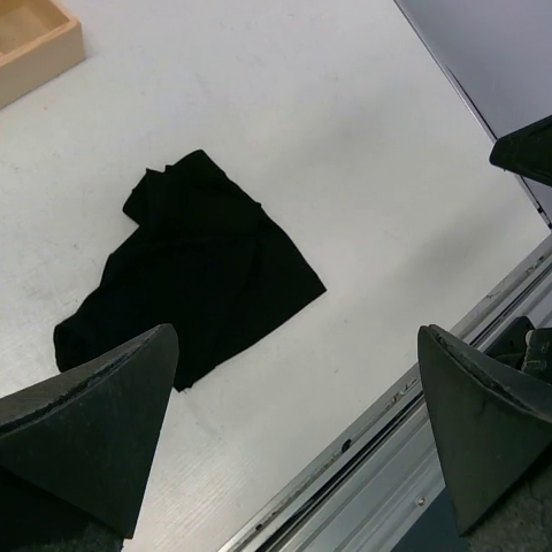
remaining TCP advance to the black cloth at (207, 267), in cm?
21.9 centimeters
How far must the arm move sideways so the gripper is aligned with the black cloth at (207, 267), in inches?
4.2 inches left
